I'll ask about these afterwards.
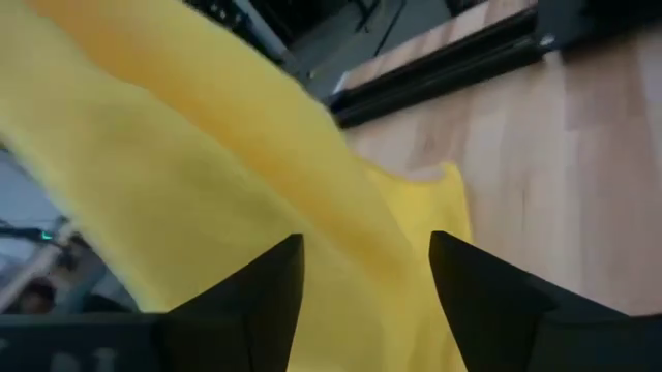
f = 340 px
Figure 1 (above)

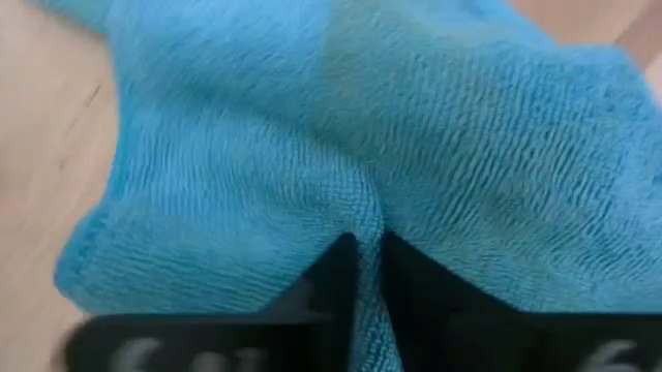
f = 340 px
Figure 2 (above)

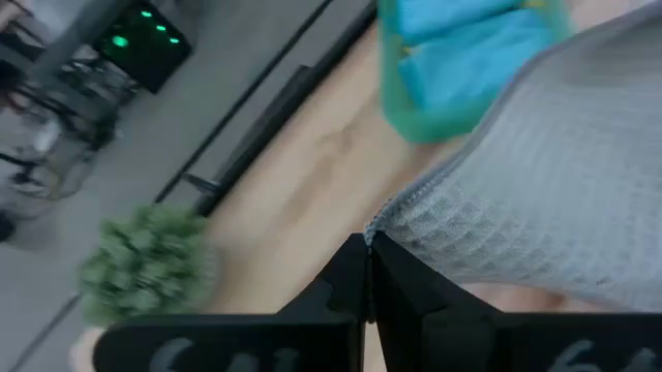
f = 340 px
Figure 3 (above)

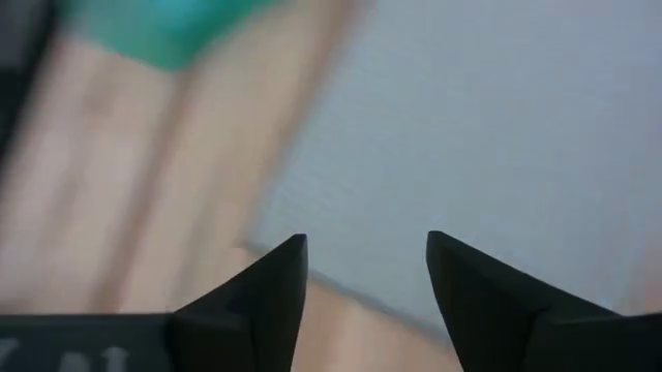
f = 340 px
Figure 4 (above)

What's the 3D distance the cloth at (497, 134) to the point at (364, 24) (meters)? 0.121 m
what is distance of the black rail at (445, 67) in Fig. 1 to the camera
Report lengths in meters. 0.383 m
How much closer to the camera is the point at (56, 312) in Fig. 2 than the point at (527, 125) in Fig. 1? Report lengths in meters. 0.152 m
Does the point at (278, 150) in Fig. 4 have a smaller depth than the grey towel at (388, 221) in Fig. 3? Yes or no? no
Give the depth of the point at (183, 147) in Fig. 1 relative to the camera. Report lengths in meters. 0.116 m
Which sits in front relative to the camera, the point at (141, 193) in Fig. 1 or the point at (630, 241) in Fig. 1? the point at (141, 193) in Fig. 1
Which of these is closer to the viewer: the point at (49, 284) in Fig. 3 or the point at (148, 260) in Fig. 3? the point at (148, 260) in Fig. 3
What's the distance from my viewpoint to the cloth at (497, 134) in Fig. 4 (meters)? 0.188 m
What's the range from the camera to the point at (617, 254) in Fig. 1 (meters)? 0.165 m
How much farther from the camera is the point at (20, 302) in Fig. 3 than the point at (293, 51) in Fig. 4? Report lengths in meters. 1.948 m
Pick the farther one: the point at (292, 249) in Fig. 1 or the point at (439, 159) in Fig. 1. the point at (439, 159) in Fig. 1
